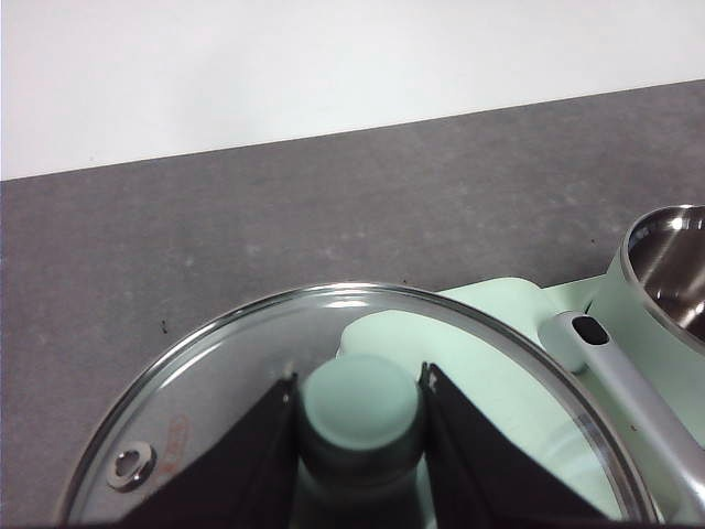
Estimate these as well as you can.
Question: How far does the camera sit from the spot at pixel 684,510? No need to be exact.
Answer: 0.26 meters

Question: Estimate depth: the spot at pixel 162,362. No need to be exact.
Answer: 0.16 meters

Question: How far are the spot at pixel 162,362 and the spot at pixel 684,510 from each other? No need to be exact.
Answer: 0.27 meters

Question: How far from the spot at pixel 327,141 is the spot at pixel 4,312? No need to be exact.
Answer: 0.42 meters

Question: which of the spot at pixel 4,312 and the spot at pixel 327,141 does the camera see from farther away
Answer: the spot at pixel 327,141

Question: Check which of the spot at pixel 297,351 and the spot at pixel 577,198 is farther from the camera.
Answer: the spot at pixel 577,198

